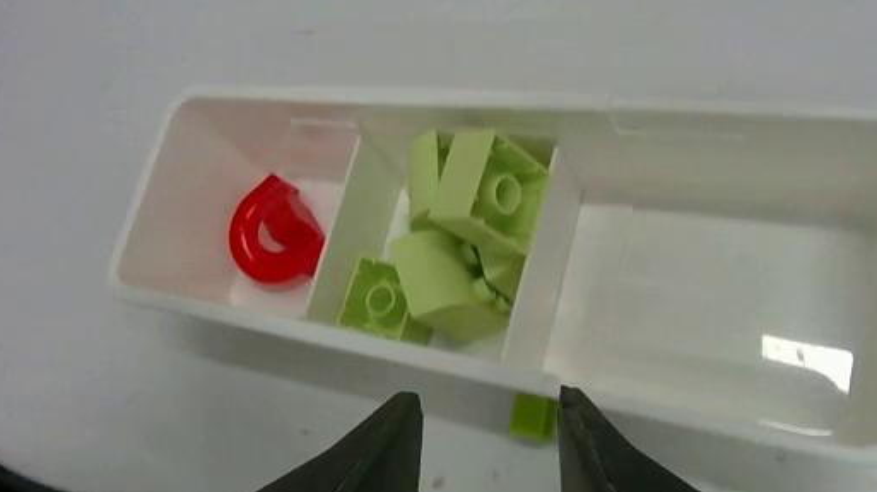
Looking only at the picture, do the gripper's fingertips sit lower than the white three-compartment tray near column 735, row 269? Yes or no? yes
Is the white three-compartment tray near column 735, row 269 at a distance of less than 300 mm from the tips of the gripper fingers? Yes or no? yes
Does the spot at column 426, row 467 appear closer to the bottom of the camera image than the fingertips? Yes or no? yes
